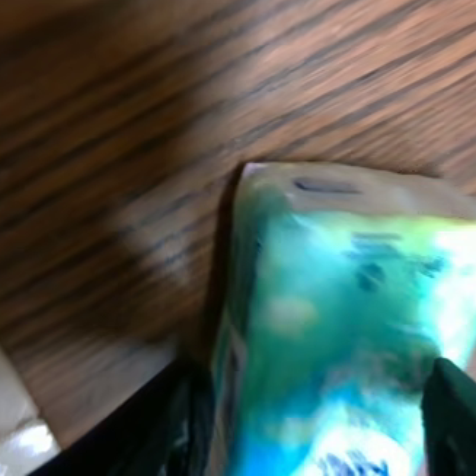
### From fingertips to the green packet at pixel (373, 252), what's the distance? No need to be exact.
Estimated at 0.03 m.

